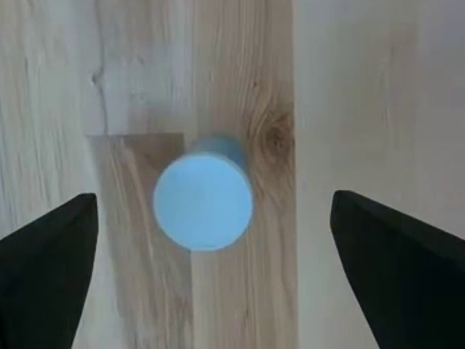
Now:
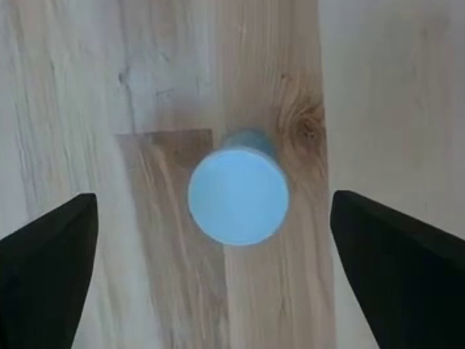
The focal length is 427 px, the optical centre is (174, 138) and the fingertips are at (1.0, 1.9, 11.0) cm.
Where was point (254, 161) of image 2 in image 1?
[222, 167]
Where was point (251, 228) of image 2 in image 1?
[217, 234]
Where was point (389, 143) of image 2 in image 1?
[355, 154]
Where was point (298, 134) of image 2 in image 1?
[268, 142]
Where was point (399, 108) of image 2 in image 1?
[366, 120]
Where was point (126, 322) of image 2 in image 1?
[91, 324]
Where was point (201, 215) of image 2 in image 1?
[167, 220]
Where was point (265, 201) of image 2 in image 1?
[232, 207]
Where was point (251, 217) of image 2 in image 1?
[218, 222]
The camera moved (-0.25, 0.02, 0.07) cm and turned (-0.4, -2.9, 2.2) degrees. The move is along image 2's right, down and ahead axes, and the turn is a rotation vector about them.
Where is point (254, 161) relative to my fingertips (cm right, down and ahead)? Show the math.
Same point in image 1: (222, 167)
Lens distortion: small
Without the rotation = (222, 167) rotated by (0.4, 2.9, -2.2) degrees = (245, 162)
Shift in x = 245 - 254 = -9 px, too small to triangulate
Estimated depth: about 10.8 cm
Right of the camera = (x - centre x) * depth / focal length = (254 - 174) * 10.8 / 427 = 2.0 cm
Down from the camera = (y - centre y) * depth / focal length = (161 - 138) * 10.8 / 427 = 0.6 cm
Offset = (right, down, depth) - fingertips = (2.0, 0.6, 10.8) - (1.0, 1.9, 11.0) = (1.0, -1.3, -0.2) cm
Between the fingers? maybe
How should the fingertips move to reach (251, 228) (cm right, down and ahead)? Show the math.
Same point in image 1: (217, 234)
Lens distortion: small
Without the rotation = (217, 234) rotated by (0.4, 2.9, -2.2) degrees = (243, 229)
Shift in x = 243 - 251 = -8 px, too small to triangulate
Estimated depth: about 11.1 cm
Right of the camera = (x - centre x) * depth / focal length = (251 - 174) * 11.1 / 427 = 2.0 cm
Down from the camera = (y - centre y) * depth / focal length = (228 - 138) * 11.1 / 427 = 2.3 cm
Offset = (right, down, depth) - fingertips = (2.0, 2.3, 11.1) - (1.0, 1.9, 11.0) = (1.0, 0.4, 0.1) cm
Between the fingers? yes
